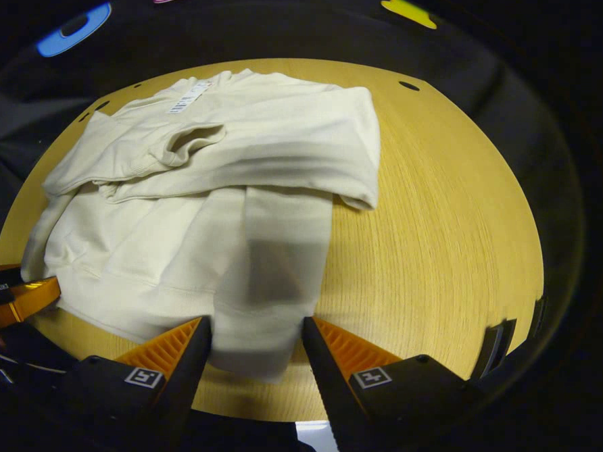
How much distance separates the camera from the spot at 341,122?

217 millimeters or so.

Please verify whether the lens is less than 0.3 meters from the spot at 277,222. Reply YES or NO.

YES

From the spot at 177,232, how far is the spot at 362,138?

Close to 209 millimeters.

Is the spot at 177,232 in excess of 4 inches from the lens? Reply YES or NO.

YES

